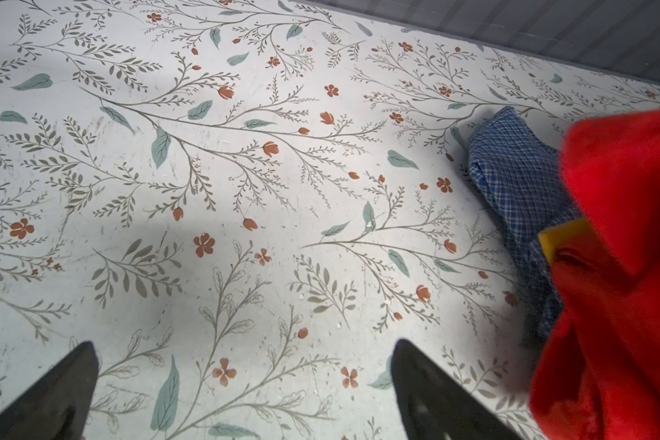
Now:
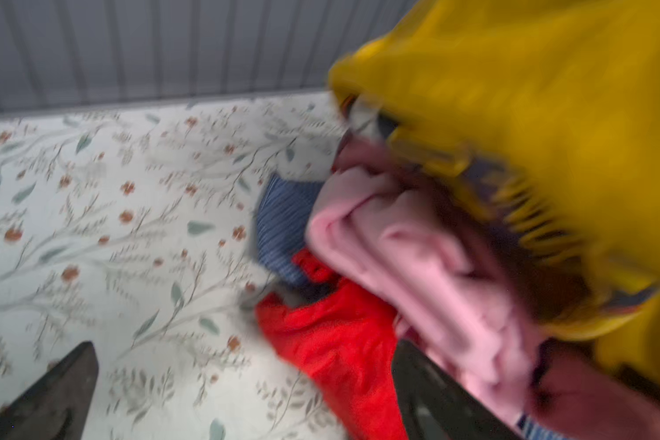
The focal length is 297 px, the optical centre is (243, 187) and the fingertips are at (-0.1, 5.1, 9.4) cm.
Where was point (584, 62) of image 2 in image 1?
out of view
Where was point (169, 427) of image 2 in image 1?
[346, 335]
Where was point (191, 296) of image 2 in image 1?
[384, 224]
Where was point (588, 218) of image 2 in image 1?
out of view
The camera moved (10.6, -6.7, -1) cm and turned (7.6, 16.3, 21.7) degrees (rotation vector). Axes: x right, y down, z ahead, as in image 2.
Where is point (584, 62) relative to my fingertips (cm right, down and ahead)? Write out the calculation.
Same point in image 1: out of view, so can't triangulate
Depth ≈ 9.7 cm
Right of the camera ≈ 11.2 cm
Down from the camera ≈ -3.8 cm
From the fingertips = (right, down, depth) − fingertips = (11.2, -3.8, 9.7) − (-0.1, 5.1, 9.4) = (11.3, -8.9, 0.3) cm
Would closing now pinch that exact spot? no
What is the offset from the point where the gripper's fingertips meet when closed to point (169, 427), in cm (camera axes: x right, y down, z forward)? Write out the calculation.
Same point in image 1: (346, 335)
Lens distortion: small
Corrected for the turn = (346, 335) rotated by (-7.6, -16.3, -21.7) degrees = (316, 339)
Shift in x = 316 − 169 = 147 px
Pixels from centre = 316 − 243 = 73 px
Depth = (focal length × move right − pixels from centre × move ahead) / shift = (297 × 10.6 − 73 × (-1)) / 147 = (3148.2 − (-73)) / 147 = 3221.2 / 147 = 21.9 cm
Right of the camera ≈ -5.5 cm
Down from the camera ≈ 16.6 cm
From the fingertips = (right, down, depth) − fingertips = (-5.5, 16.6, 21.9) − (-0.1, 5.1, 9.4) = (-5.4, 11.5, 12.5) cm
Would closing now pinch that exact spot? no
